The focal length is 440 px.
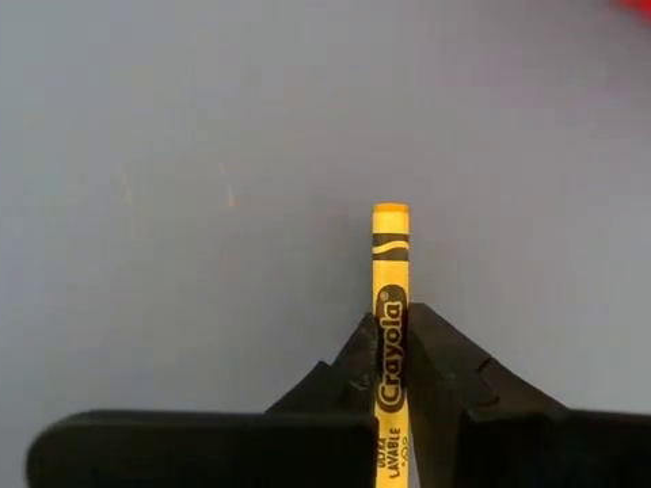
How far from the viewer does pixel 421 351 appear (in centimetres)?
7.7

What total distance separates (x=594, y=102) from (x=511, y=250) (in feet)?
0.190

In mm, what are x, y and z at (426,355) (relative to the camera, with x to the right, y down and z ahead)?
(17, 19, 75)

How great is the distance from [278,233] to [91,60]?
63 mm

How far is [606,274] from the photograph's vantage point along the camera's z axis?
0.423ft

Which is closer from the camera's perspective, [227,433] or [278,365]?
[227,433]

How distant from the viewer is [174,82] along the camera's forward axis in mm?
113

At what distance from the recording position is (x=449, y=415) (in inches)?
2.30

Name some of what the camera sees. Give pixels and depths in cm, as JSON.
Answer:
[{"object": "yellow crayon", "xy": [388, 271], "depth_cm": 9.6}]

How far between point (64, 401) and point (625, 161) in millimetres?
169

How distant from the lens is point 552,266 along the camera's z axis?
0.412 feet

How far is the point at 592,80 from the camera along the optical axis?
0.138 meters

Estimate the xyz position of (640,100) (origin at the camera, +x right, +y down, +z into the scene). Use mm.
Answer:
(102, -47, 141)

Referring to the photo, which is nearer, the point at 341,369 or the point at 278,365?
the point at 341,369

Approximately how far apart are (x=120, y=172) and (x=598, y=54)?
14.9 centimetres

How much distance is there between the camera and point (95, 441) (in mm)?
36

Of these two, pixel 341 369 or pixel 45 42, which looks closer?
pixel 341 369

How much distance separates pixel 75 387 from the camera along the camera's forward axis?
0.098 m
